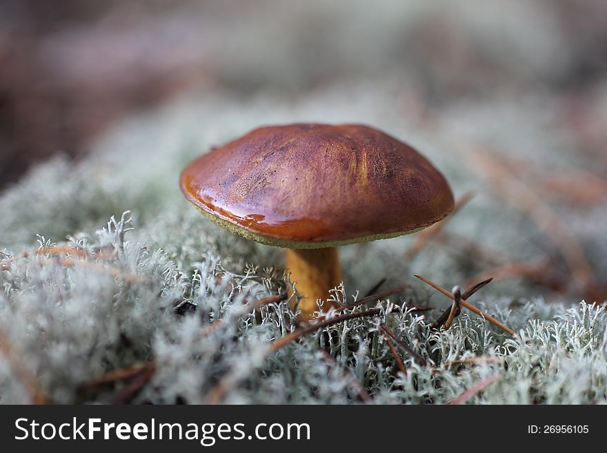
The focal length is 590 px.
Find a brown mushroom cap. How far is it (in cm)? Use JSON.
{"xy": [316, 186], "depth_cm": 13.5}
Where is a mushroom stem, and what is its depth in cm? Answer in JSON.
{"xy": [313, 276], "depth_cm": 16.3}
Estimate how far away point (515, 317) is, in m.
0.162
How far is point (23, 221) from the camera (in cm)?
18.9
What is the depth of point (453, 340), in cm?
14.3
